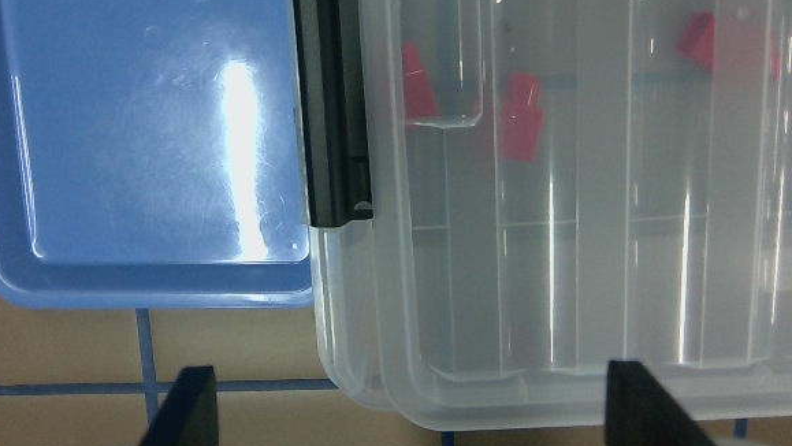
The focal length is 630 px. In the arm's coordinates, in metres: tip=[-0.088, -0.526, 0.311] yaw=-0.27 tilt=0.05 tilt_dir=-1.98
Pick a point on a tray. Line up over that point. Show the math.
Tray: pixel (122, 92)
Where the gripper would land: (389, 226)
Gap right in the picture ≈ -0.184 m
Gap up in the picture ≈ 0.052 m
Picture right, in the arm's axes = (cos(yaw), sin(yaw)) = (cos(-0.27), sin(-0.27)) = (0.964, -0.267)
Picture up, in the arm's axes = (-sin(yaw), cos(yaw)) = (0.267, 0.964)
Move = gap right * picture right + gap up * picture up = -0.184 * (0.964, -0.267) + 0.052 * (0.267, 0.964) = (-0.163, 0.099) m
Target = tip + move = (-0.088, -0.526) + (-0.163, 0.099) = (-0.251, -0.427) m
Length of the move = sqrt((-0.163)^2 + 0.099^2) = 0.191 m
Lined up to begin with (within 0.02 m)? 0.191 >= 0.02, so no
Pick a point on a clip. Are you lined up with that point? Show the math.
Clip: pixel (327, 23)
Where the gripper would land: (389, 226)
Gap right in the picture ≈ -0.025 m
Gap up in the picture ≈ 0.092 m
Picture right, in the arm's axes = (cos(yaw), sin(yaw)) = (cos(-0.27), sin(-0.27)) = (0.964, -0.267)
Picture up, in the arm's axes = (-sin(yaw), cos(yaw)) = (0.267, 0.964)
Move = gap right * picture right + gap up * picture up = -0.025 * (0.964, -0.267) + 0.092 * (0.267, 0.964) = (0.000, 0.095) m
Target = tip + move = (-0.088, -0.526) + (0.000, 0.095) = (-0.088, -0.431) m
Length of the move = sqrt(0.000^2 + 0.095^2) = 0.095 m
Lined up (within 0.02 m)? 0.095 >= 0.02, so no
